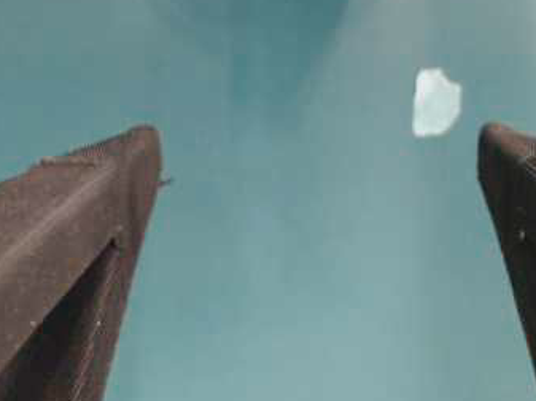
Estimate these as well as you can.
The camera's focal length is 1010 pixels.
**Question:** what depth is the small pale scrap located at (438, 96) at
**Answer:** Approx. 10.6 inches.

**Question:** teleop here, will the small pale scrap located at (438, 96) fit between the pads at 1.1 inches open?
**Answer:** Yes.

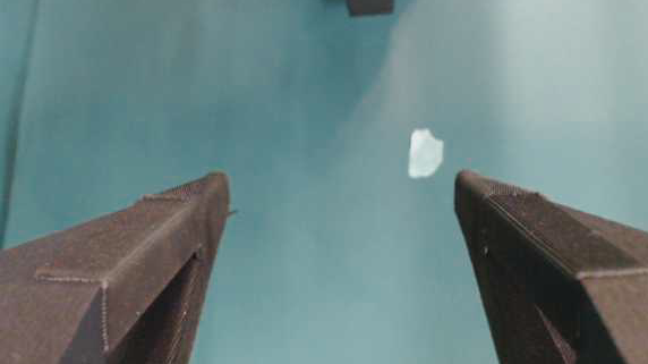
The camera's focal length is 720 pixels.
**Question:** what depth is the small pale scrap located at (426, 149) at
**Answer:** Approx. 10.5 inches.

